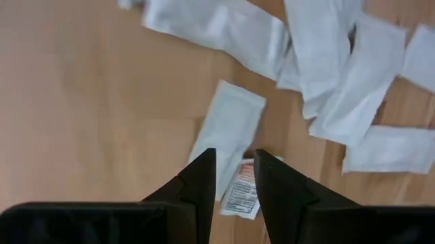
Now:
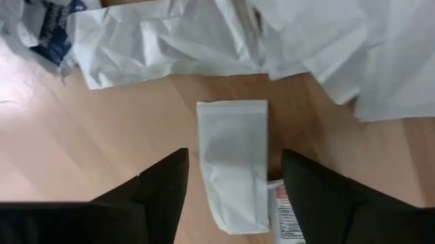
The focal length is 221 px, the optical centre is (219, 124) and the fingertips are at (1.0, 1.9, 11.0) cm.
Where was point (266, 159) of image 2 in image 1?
[250, 141]
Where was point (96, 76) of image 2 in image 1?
[161, 20]
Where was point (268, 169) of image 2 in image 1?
[247, 149]
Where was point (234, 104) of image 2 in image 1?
[245, 93]
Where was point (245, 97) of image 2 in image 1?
[254, 91]
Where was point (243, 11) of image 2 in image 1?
[284, 36]
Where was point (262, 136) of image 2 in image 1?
[254, 122]
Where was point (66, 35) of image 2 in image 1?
out of view
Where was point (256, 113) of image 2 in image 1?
[256, 105]
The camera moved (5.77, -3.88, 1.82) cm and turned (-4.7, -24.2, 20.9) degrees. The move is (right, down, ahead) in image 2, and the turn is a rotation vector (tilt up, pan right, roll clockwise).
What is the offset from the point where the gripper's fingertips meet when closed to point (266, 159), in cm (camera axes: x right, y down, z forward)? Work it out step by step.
In image 1: (250, 141)
Lens distortion: small
Without the rotation = (250, 141) rotated by (4.7, 24.2, -20.9) degrees = (357, 91)
Shift in x = 357 − 266 = 91 px
Pixels from centre = 357 − 219 = 138 px
Depth = (focal length × move right − pixels from centre × move ahead) / shift = (221 × 5.77 − 138 × 1.82) / 91 = (1275.17 − 251.16) / 91 = 1024.01 / 91 = 11.3 cm
Right of the camera = (x − centre x) × depth / focal length = (266 − 219) × 11.3 / 221 = 2.4 cm
Down from the camera = (y − centre y) × depth / focal length = (159 − 124) × 11.3 / 221 = 1.8 cm
Offset = (right, down, depth) − fingertips = (2.4, 1.8, 11.3) − (1.0, 1.9, 11.0) = (1.4, -0.1, 0.3) cm
Would closing now pinch that exact spot? yes
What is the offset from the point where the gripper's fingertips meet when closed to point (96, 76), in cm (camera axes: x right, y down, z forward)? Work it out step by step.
In image 1: (161, 20)
Lens distortion: small
Without the rotation = (161, 20) rotated by (4.7, 24.2, -20.9) degrees = (217, 14)
Shift in x = 217 − 96 = 121 px
Pixels from centre = 217 − 219 = -2 px
Depth = (focal length × move right − pixels from centre × move ahead) / shift = (221 × 5.77 − (-2) × 1.82) / 121 = (1275.17 − (-3.64)) / 121 = 1278.81 / 121 = 10.6 cm
Right of the camera = (x − centre x) × depth / focal length = (96 − 219) × 10.6 / 221 = -5.9 cm
Down from the camera = (y − centre y) × depth / focal length = (76 − 124) × 10.6 / 221 = -2.3 cm
Offset = (right, down, depth) − fingertips = (-5.9, -2.3, 10.6) − (1.0, 1.9, 11.0) = (-6.9, -4.2, -0.4) cm
Would closing now pinch that exact spot? no
